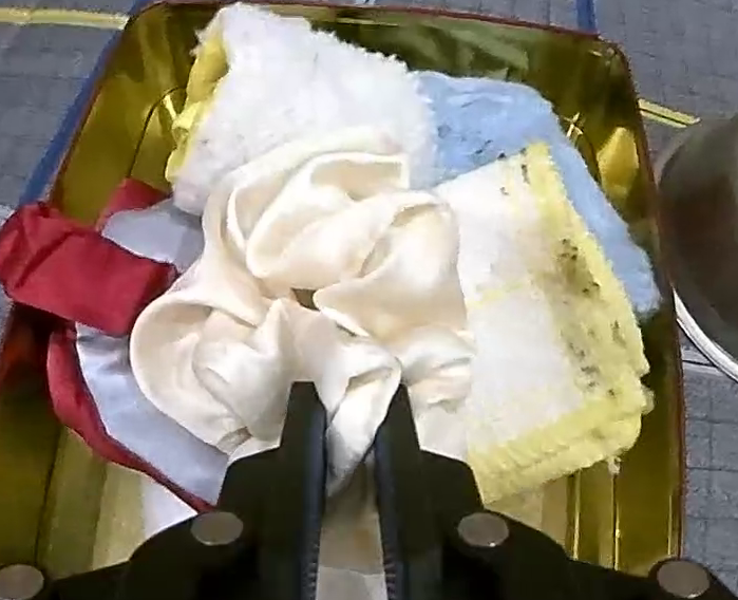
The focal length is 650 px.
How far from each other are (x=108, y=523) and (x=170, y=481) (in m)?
0.065

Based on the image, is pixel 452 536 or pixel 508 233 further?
pixel 508 233

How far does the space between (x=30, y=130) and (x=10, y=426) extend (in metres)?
0.142

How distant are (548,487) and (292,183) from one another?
127 mm

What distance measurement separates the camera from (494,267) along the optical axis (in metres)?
0.139

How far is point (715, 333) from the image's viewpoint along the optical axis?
0.210m

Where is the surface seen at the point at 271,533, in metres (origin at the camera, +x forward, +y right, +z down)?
(0.081, -0.012, 0.031)

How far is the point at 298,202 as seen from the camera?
115 millimetres

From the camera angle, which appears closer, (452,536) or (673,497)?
(452,536)

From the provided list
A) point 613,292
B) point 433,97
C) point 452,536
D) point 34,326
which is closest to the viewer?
point 452,536

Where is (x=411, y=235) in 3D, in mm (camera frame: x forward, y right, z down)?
(114, 7, -11)

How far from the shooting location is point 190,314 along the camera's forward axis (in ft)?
0.388

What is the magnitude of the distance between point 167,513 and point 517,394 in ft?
0.303

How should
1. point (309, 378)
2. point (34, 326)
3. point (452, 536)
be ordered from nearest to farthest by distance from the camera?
point (452, 536)
point (309, 378)
point (34, 326)

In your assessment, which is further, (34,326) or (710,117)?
(710,117)

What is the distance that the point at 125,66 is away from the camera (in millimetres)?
198

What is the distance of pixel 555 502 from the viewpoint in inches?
7.33

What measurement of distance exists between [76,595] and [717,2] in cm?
36.5

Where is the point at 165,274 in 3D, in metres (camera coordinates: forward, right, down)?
(0.149, -0.049, -0.006)

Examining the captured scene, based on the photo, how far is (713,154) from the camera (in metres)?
0.213

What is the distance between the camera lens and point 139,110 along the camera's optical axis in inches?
8.42

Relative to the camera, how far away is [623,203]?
0.193m

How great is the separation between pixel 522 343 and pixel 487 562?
69 millimetres
